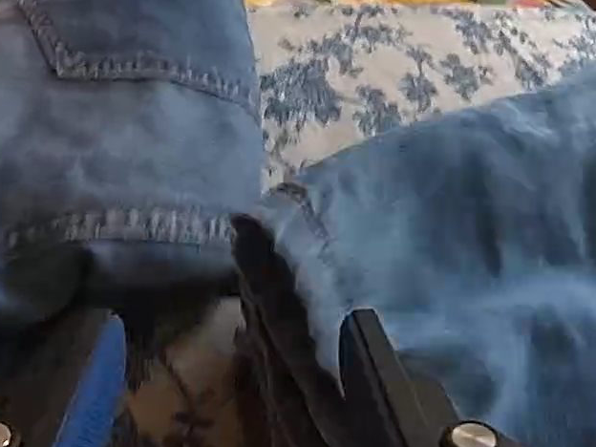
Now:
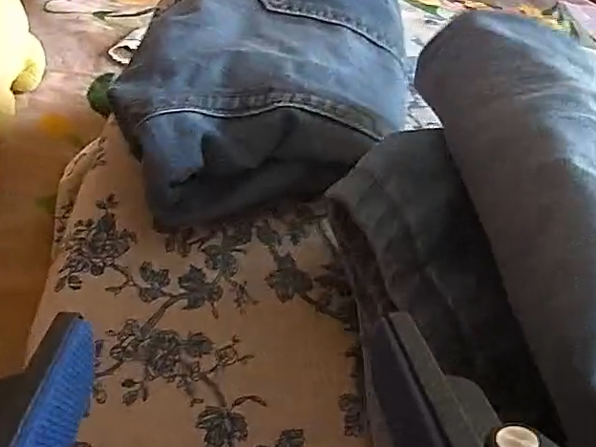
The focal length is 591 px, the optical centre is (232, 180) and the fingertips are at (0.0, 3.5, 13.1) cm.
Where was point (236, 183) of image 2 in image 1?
[42, 334]
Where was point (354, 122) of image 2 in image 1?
[171, 233]
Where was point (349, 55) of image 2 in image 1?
[164, 127]
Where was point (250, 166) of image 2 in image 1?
[52, 314]
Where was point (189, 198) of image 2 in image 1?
out of view
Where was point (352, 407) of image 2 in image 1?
out of view
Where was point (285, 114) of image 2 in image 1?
[73, 249]
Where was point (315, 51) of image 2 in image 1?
[117, 132]
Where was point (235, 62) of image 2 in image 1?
[4, 185]
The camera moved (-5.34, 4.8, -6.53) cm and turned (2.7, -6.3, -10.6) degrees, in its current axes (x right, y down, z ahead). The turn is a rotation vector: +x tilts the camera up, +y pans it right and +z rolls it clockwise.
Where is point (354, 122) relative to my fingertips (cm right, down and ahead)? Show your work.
Match in image 1: (171, 233)
Lens distortion: small
Without the rotation = (171, 233) rotated by (-2.7, 6.3, 10.6) degrees = (224, 255)
Parallax in y = 255 − 122 = 133 px
Pixels from centre = 255 − 180 = 75 px
Depth = (focal length × move down − pixels from centre × move ahead) / parallax = (591 × 4.8 − 75 × (-6.53)) / 133 = (2836.8 − (-489.75)) / 133 = 3326.55 / 133 = 25.0 cm
Right of the camera = (x − centre x) × depth / focal length = (354 − 232) × 25.0 / 591 = 5.2 cm
Down from the camera = (y − centre y) × depth / focal length = (122 − 180) × 25.0 / 591 = -2.5 cm
Offset = (right, down, depth) − fingertips = (5.2, -2.5, 25.0) − (0.0, 3.5, 13.1) = (5.2, -6.0, 11.9) cm
Would the fingertips close on that exact spot? no
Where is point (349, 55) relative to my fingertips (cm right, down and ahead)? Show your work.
Match in image 1: (164, 127)
Lens distortion: small
Without the rotation = (164, 127) rotated by (-2.7, 6.3, 10.6) degrees = (237, 150)
Parallax in x = 237 − 349 = -112 px
Pixels from centre = 237 − 232 = 5 px
Depth = (focal length × move right − pixels from centre × move ahead) / parallax = (591 × (-5.34) − 5 × (-6.53)) / (-112) = (-3155.94 − (-32.65)) / (-112) = -3123.29 / (-112) = 27.9 cm
Right of the camera ≈ 5.7 cm
Down from the camera ≈ -6.1 cm
Offset = (right, down, depth) − fingertips = (5.7, -6.1, 27.9) − (0.0, 3.5, 13.1) = (5.7, -9.6, 14.8) cm
Would the fingertips close on that exact spot? no
